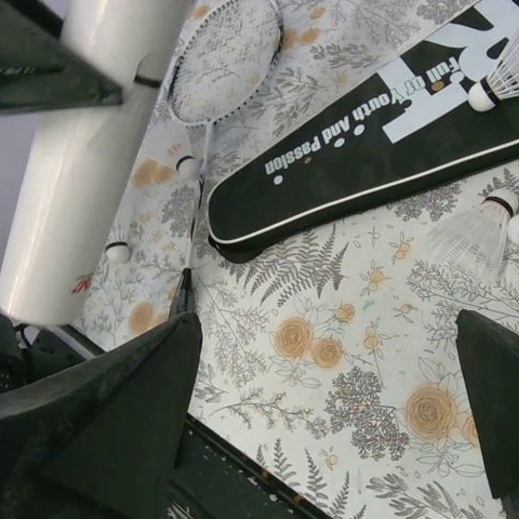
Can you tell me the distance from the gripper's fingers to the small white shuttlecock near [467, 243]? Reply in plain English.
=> It's 27.8 centimetres.
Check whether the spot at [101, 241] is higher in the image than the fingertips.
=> Yes.
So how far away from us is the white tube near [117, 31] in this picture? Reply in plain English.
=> That's 28.4 centimetres.
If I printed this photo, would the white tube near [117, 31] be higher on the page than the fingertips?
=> Yes.
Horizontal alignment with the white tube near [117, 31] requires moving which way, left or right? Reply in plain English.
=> Left, judging by the image.
